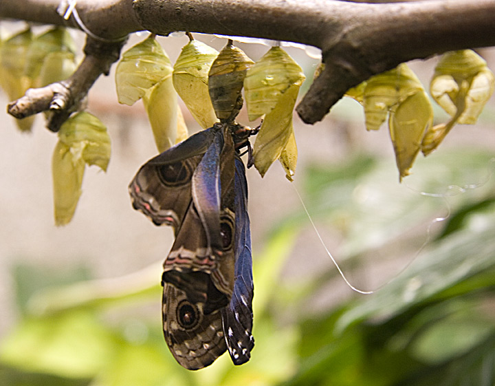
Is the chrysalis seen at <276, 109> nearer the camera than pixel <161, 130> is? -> Yes
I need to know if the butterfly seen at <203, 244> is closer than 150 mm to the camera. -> No
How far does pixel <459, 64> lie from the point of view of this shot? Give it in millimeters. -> 212 mm
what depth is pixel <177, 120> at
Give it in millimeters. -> 253 mm
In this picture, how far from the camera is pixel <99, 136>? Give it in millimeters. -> 253 mm
